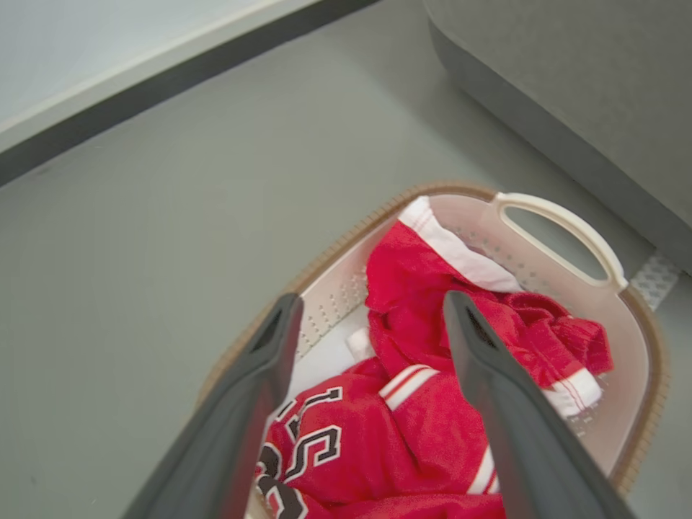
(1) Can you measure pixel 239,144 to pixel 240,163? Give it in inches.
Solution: 1.4 inches
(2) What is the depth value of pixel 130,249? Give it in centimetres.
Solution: 44.6 centimetres
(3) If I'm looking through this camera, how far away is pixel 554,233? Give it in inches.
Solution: 17.1 inches
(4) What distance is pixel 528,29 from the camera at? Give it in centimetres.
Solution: 33.9 centimetres
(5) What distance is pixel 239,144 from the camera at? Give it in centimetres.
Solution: 52.2 centimetres
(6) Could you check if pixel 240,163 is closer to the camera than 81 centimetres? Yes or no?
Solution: yes
